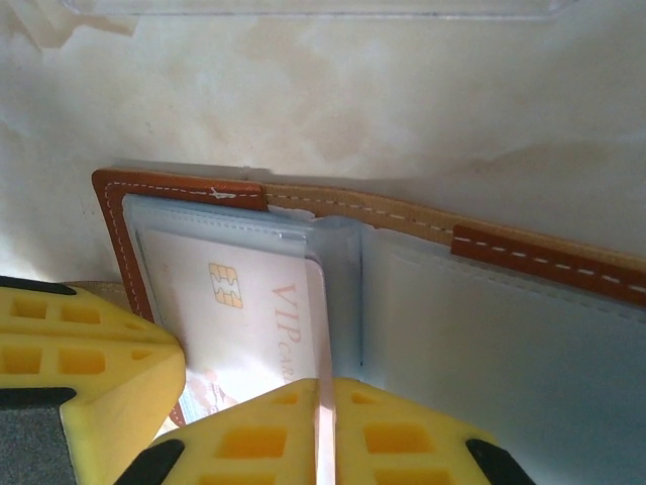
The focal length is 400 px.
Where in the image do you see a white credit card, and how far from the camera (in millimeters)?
[253, 314], 97 millimeters

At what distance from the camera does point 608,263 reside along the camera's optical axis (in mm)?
65

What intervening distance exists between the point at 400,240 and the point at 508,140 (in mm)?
26

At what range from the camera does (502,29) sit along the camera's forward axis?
6.1cm

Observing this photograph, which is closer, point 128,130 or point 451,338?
point 451,338

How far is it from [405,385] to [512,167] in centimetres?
5.5

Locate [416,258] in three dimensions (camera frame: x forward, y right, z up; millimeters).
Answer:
(79, 19, -2)

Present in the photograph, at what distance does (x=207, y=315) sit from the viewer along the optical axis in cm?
10.7

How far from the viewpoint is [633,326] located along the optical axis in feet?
0.218

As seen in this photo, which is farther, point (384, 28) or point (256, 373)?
point (256, 373)

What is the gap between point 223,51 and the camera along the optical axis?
0.082m

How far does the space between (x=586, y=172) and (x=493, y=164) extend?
0.57 inches

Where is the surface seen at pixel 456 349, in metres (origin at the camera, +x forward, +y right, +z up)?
(0.083, 0.028, -0.021)

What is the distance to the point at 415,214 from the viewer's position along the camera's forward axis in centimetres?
7.6

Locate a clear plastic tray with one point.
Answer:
(304,9)

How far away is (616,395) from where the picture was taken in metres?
0.072

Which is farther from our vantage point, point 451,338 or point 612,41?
point 451,338

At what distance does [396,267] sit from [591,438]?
0.051 meters

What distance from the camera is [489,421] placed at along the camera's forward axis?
0.087 metres
